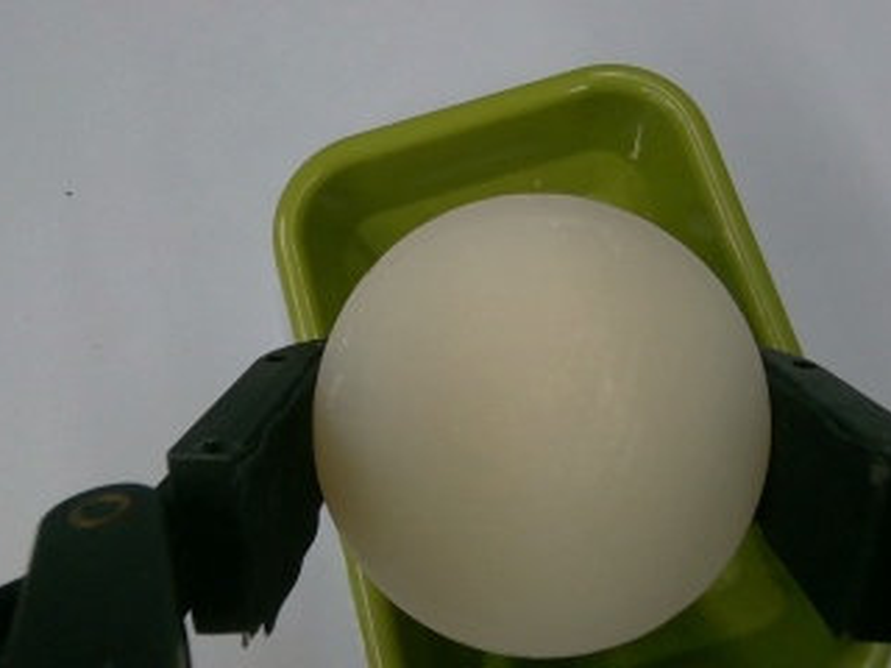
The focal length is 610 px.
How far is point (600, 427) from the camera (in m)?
0.065
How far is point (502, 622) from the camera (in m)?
0.067
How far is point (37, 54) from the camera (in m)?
0.182
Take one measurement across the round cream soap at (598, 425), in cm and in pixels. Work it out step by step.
True span ≈ 5.5 cm
Endpoints: (316, 425), (767, 425)
Apparent span = 767 - 316 = 451 px
